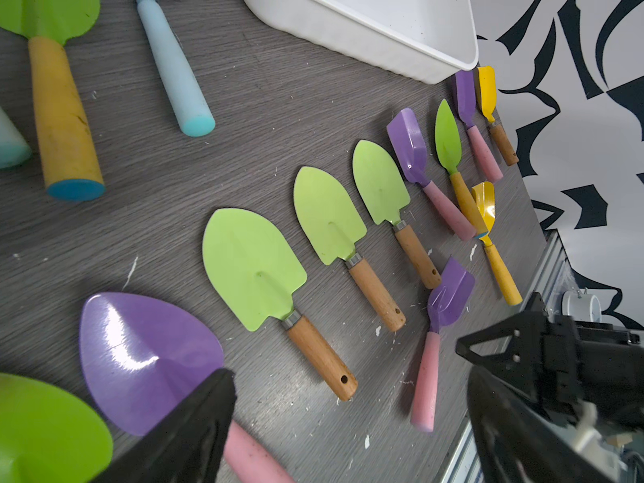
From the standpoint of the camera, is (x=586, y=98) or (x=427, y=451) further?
(x=586, y=98)

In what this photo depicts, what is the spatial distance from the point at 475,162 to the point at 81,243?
1.762 feet

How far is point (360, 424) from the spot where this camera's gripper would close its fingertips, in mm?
233

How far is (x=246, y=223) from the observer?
0.246 metres

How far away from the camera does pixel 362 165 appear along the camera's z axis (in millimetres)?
323

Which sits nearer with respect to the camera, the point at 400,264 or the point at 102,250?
the point at 102,250

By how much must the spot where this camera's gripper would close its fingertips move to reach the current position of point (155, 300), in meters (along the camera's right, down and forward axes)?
(-0.124, -0.009, 0.104)

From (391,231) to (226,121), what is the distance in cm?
21.7

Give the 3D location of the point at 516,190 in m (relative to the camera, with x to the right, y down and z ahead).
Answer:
(0.419, -0.103, 0.543)

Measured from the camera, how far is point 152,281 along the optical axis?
0.212 meters

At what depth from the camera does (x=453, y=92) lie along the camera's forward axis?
45.7 cm

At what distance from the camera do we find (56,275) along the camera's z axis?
0.188 metres

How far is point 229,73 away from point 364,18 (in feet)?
0.469

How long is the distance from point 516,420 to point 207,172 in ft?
0.810

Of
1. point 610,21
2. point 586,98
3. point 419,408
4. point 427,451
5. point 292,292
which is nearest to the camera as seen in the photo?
point 292,292

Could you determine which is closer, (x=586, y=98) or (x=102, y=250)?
(x=102, y=250)

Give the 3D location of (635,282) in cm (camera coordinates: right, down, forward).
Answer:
(72.3, 8.9, 56.3)

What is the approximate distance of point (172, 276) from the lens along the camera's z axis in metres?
0.218

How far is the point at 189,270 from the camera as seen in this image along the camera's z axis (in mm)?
224

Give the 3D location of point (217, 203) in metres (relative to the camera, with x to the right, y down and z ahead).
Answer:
(-0.089, -0.031, 0.240)

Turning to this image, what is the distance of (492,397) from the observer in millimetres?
76

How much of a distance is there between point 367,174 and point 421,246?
110 millimetres

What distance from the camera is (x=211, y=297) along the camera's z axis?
230 mm

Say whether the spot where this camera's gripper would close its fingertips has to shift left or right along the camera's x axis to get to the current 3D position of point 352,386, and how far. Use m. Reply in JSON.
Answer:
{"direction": "right", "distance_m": 0.020}

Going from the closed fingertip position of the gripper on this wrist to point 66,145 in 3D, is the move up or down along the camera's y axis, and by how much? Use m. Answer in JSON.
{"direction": "up", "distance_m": 0.100}

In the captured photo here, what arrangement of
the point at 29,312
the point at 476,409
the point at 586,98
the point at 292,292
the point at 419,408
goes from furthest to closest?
the point at 586,98
the point at 419,408
the point at 292,292
the point at 29,312
the point at 476,409

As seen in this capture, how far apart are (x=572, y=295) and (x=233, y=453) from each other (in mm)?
731
